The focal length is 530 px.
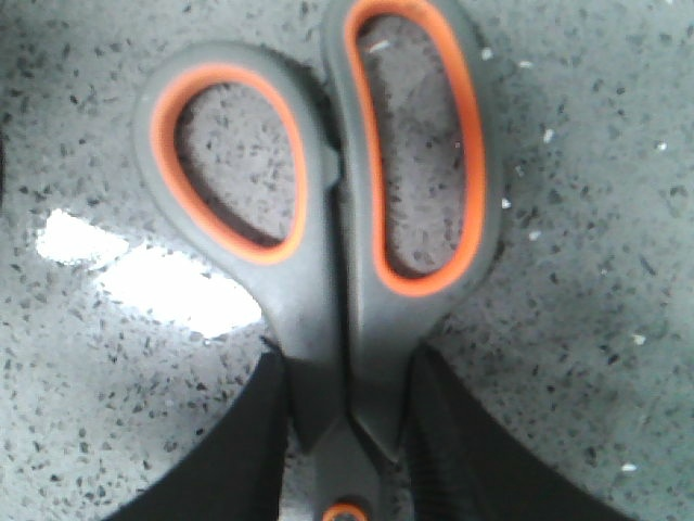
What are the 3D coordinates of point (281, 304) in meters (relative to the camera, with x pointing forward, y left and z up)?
(0.112, 0.015, -0.012)

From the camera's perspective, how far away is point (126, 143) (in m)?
0.120

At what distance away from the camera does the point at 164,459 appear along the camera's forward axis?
126 millimetres

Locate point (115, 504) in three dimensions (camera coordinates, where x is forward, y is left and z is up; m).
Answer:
(0.127, 0.056, -0.061)

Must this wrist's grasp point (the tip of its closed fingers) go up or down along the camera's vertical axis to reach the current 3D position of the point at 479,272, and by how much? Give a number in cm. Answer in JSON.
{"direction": "up", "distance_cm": 2.7}

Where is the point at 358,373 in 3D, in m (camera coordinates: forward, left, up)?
(0.113, -0.002, -0.026)

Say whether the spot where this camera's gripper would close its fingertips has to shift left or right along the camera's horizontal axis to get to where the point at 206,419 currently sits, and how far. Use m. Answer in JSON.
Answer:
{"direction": "left", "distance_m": 0.035}

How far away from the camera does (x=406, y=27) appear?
4.56 inches

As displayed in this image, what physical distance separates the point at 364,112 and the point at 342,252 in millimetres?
30

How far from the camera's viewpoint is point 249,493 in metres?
0.067

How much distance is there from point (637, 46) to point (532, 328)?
0.068 m

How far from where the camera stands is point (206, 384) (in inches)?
4.92

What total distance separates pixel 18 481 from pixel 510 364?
0.120m

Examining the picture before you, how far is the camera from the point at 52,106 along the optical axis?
0.120m

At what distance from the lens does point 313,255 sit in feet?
0.363

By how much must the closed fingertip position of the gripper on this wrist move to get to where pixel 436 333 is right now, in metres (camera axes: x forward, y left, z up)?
(0.006, -0.019, 0.012)

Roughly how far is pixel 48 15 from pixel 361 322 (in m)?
0.097

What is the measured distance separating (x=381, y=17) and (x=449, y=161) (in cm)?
3.4

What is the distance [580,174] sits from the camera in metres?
0.122

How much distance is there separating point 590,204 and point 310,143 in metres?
0.066

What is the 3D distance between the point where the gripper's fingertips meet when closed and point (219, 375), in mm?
32

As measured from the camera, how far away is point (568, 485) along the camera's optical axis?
0.220 ft
